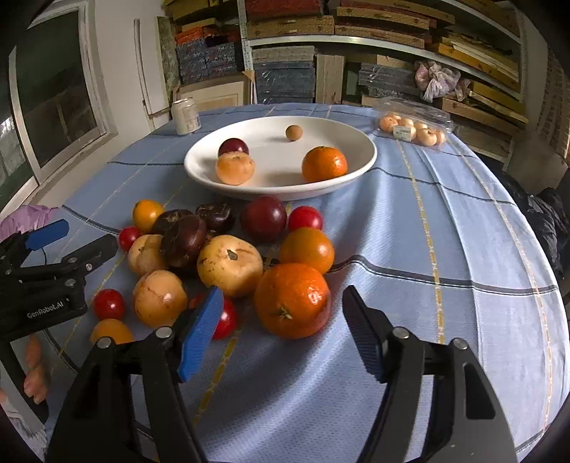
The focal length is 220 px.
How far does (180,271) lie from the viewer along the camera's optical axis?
0.16 m

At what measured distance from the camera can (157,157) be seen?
38.2 cm

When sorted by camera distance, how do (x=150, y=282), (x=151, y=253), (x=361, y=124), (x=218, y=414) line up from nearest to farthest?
(x=218, y=414)
(x=150, y=282)
(x=151, y=253)
(x=361, y=124)

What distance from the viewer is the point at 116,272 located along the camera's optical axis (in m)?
0.18

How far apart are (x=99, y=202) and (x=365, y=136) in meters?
0.46

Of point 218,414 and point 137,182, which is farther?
point 137,182

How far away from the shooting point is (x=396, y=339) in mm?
74

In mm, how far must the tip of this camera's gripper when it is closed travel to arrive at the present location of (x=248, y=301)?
40

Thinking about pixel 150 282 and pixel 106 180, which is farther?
pixel 106 180

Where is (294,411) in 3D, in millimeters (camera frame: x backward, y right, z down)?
(-99, 8, 106)

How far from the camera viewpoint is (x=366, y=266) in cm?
16.9

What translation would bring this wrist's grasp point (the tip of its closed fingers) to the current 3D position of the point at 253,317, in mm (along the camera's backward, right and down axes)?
(-18, -21, 23)

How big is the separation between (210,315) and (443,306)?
0.17 m

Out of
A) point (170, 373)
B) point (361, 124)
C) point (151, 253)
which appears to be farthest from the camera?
point (361, 124)

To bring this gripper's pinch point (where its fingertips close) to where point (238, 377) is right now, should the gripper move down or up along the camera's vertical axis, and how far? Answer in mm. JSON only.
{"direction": "down", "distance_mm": 55}

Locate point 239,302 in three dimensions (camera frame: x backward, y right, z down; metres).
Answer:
(-0.157, -0.031, 0.051)

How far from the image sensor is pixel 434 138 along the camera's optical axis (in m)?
0.34

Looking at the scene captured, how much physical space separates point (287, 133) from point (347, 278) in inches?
10.89

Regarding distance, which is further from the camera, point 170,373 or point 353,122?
point 353,122

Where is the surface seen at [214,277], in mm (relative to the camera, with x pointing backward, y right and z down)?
(-136, -43, 28)

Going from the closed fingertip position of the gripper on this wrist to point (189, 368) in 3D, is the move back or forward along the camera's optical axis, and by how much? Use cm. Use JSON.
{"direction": "back", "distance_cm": 6.7}

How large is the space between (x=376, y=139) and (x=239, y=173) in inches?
11.61

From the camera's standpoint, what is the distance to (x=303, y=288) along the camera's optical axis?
118 millimetres

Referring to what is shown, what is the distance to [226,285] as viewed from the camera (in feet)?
0.45

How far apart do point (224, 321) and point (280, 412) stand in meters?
0.07

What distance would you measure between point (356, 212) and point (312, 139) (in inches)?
7.51

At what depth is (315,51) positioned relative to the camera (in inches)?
39.69
